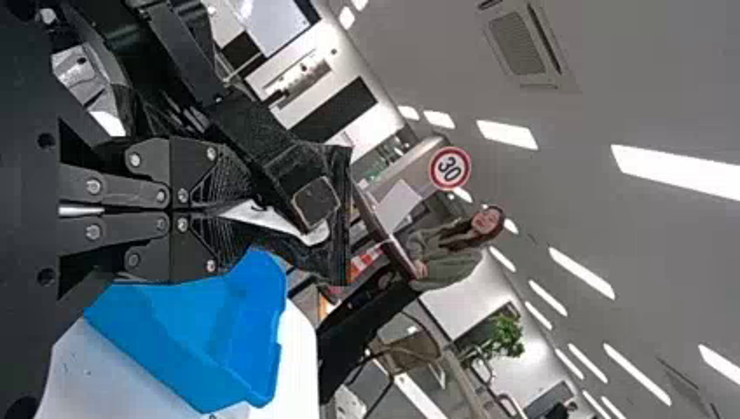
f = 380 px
How far into the scene is point (332, 81), counting from the camera? Roughly is fine. 6.7 m
How far into the scene is point (206, 302), counting from the camera? Roughly is fine. 0.5 m
How far into the scene is point (571, 18), counting from the camera? Roughly is fine. 2.4 m
How far into the scene is point (75, 140), counting from the camera? Roughly is fine. 0.1 m
